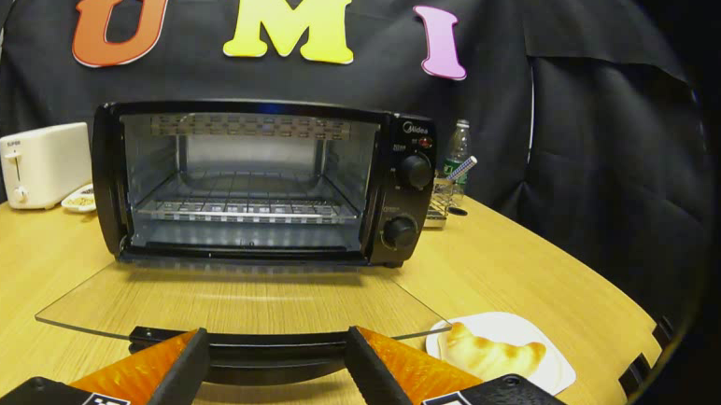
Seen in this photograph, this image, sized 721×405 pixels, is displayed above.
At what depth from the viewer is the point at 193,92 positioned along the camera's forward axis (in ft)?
1.866

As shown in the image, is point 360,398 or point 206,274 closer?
point 360,398

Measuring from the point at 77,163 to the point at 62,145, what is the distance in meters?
0.073

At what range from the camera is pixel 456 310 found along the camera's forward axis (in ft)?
0.886

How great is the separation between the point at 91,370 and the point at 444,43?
1.001 meters

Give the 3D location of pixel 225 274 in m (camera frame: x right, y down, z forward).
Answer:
(-0.130, 0.082, 0.264)

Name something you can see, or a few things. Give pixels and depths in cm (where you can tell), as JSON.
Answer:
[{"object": "white plate", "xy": [553, 362]}, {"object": "clear glass door", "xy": [238, 304]}, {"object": "white toaster", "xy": [44, 163], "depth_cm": 26.5}, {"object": "electric oven", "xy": [257, 184]}]

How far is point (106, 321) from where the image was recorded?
15.3 cm

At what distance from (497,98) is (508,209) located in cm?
41.8

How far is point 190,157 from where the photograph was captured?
408 millimetres

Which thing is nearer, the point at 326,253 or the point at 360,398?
the point at 360,398

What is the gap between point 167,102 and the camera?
194 mm

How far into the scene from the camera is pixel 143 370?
0.076 metres

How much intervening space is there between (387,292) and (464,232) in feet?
0.817

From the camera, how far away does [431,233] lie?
0.456 metres

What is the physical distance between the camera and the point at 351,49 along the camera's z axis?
670mm

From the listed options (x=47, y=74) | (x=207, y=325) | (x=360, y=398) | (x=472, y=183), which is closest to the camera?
(x=360, y=398)

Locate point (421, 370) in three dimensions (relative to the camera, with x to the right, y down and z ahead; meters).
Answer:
(0.030, 0.076, 0.103)
